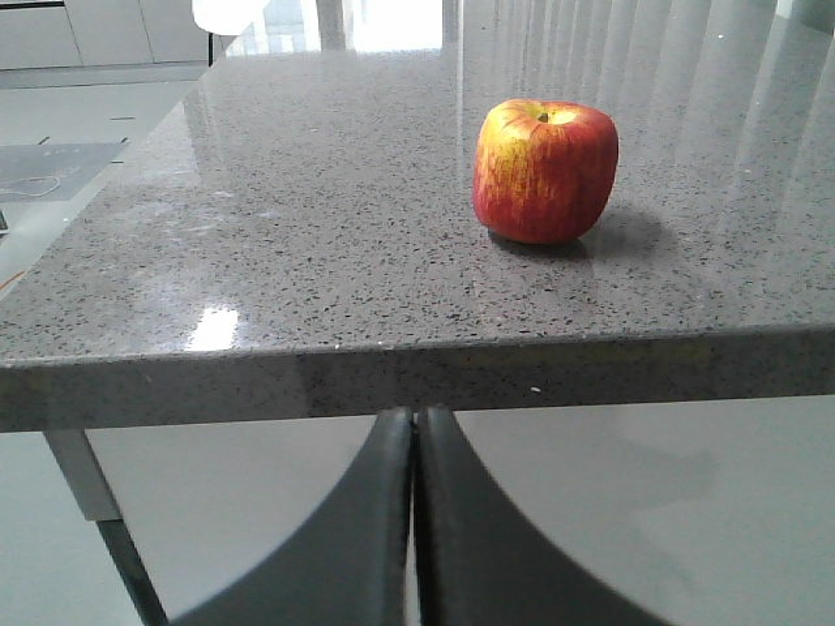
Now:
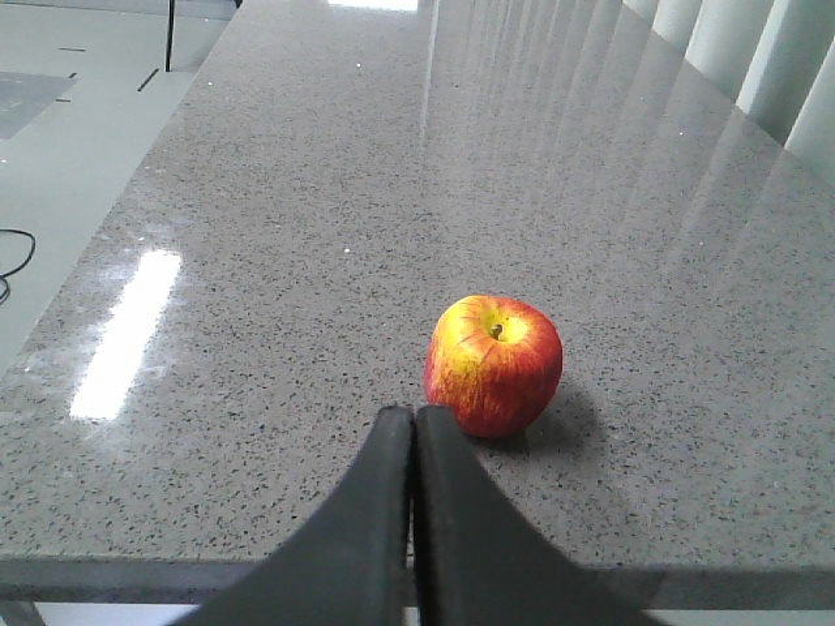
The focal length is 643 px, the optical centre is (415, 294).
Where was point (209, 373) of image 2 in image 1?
[254, 227]
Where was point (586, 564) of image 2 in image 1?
[670, 330]
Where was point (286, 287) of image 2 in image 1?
[326, 167]
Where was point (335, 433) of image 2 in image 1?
[385, 258]
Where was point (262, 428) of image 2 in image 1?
[310, 259]
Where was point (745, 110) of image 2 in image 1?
[785, 16]
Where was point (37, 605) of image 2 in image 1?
[89, 436]
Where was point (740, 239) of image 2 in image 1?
[799, 97]
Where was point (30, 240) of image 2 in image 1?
hidden
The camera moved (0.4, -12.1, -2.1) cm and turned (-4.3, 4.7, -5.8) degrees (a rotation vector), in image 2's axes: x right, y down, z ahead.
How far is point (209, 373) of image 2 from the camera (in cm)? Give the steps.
In image 1: (254, 227)
Lens distortion: small
Without the rotation = (254, 227) rotated by (4.3, -4.7, 5.8) degrees = (205, 156)
Disparity in y = 156 − 373 = -217 px
Pixels from centre = 156 − 294 = -138 px
Depth = (focal length × move down − pixels from centre × move ahead) / disparity = (643 × (-12.1) − (-138) × (-2.1)) / (-217) = (-7780.3 − 289.8) / (-217) = -8070.1 / (-217) = 37.2 cm
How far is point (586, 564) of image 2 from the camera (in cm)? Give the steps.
In image 1: (670, 330)
Lens distortion: small
Without the rotation = (670, 330) rotated by (4.3, -4.7, 5.8) degrees = (608, 304)
Disparity in y = 304 − 564 = -260 px
Pixels from centre = 304 − 294 = 10 px
Depth = (focal length × move down − pixels from centre × move ahead) / disparity = (643 × (-12.1) − 10 × (-2.1)) / (-260) = (-7780.3 − (-21)) / (-260) = -7759.3 / (-260) = 29.8 cm
